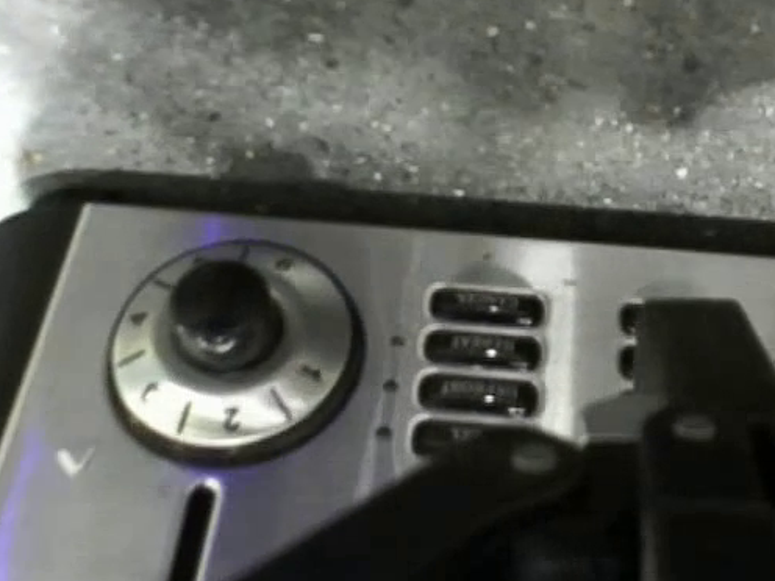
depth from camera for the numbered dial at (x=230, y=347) Approximately 21.9 cm
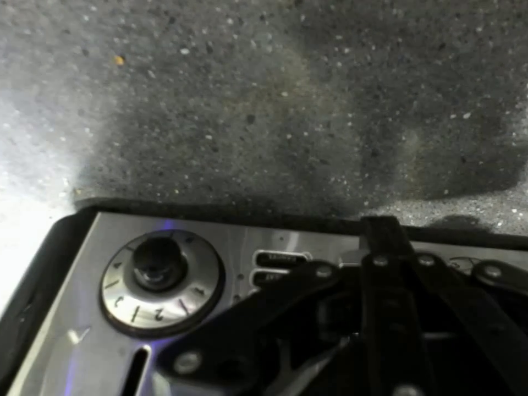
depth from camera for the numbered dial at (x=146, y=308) Approximately 15.7 cm
